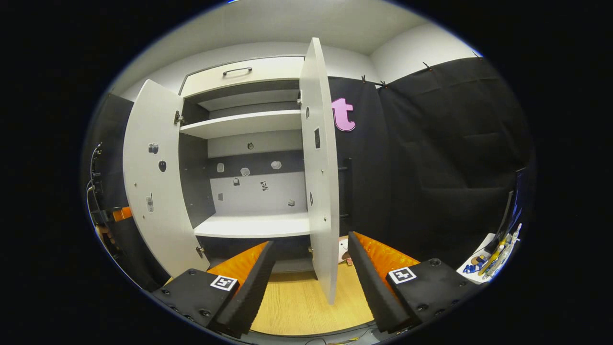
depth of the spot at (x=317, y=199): 32.7 cm
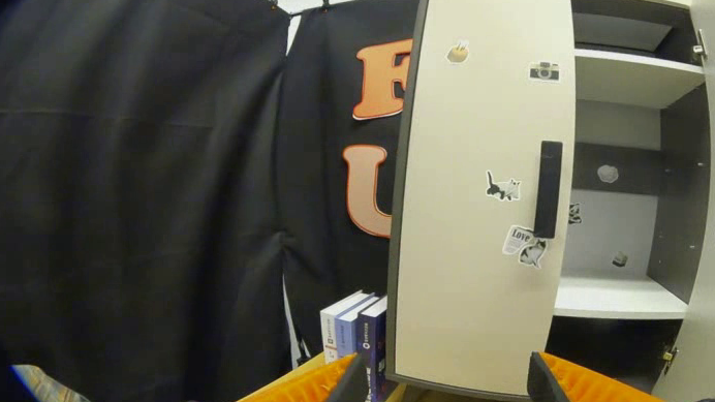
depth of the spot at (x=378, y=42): 107.1 cm
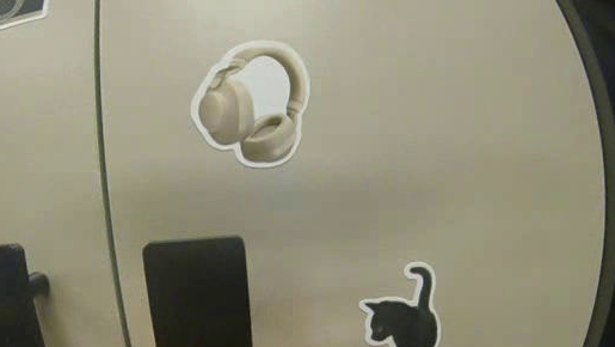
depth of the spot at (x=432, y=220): 16.7 cm
